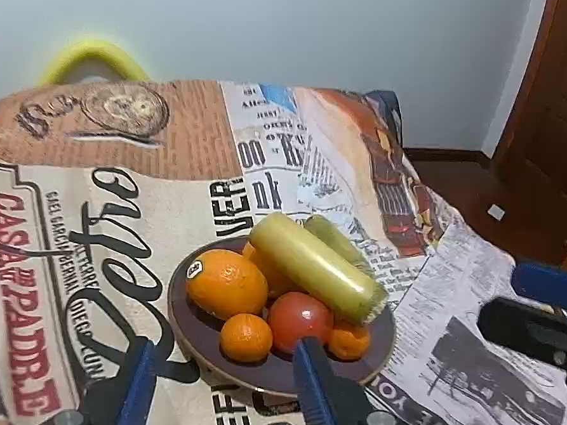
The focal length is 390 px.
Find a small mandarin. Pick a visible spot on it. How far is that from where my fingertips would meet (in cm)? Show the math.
Where the fingertips would meet: at (226, 348), depth ≈ 13.1 cm
Small mandarin: at (246, 336), depth ≈ 26.2 cm
Forward = object depth - fingertip depth = 26.2 - 13.1 = 13.1 cm
Right of the fingertips ≈ 1.3 cm
Down from the fingertips ≈ 2.6 cm
Total distance = √(forward² + right² + down²) = √(13.1² + 1.3² + 2.6²) = 13.4 cm
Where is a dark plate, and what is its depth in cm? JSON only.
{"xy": [378, 358], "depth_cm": 27.6}
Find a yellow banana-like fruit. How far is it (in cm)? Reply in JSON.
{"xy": [313, 266], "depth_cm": 27.5}
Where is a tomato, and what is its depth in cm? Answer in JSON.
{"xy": [300, 321], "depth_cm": 27.2}
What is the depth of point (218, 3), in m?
1.096
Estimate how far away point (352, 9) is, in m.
1.211
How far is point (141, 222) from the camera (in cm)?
39.9
